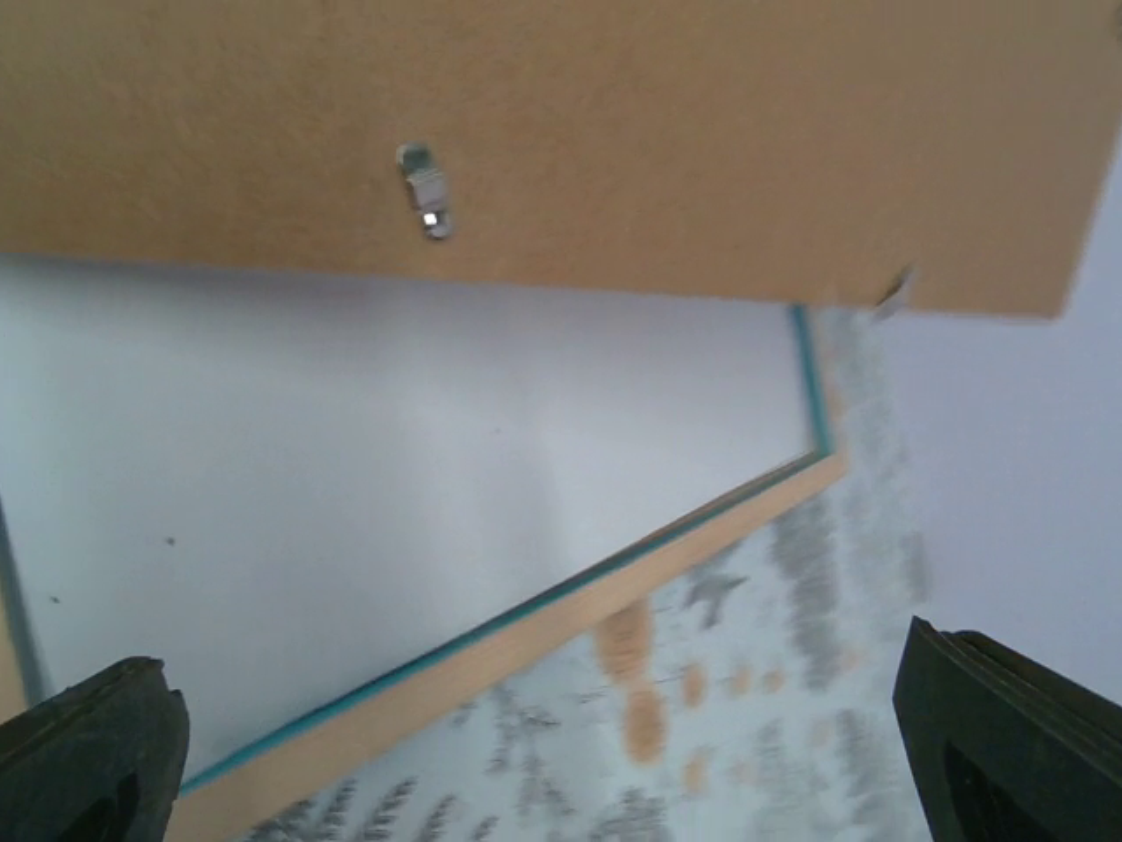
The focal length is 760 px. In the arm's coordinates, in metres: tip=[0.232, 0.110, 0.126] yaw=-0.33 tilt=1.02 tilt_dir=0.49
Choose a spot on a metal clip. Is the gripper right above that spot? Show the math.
Metal clip: pixel (416, 158)
Where the gripper would land: (178, 654)
Error right in the image ≈ 0.018 m
Error up in the image ≈ 0.110 m
Image right, in the arm's axes = (cos(yaw), sin(yaw)) = (cos(-0.33), sin(-0.33)) = (0.946, -0.324)
Image up, in the arm's axes = (-sin(yaw), cos(yaw)) = (0.324, 0.946)
Move = error right * image right + error up * image up = 0.018 * (0.946, -0.324) + 0.110 * (0.324, 0.946) = (0.053, 0.098) m
Target = tip + move = (0.232, 0.110) + (0.053, 0.098) = (0.285, 0.208) m
Distance to move = sqrt(0.053^2 + 0.098^2) = 0.111 m
Lined up (within 0.02 m)? 0.111 >= 0.02, so no
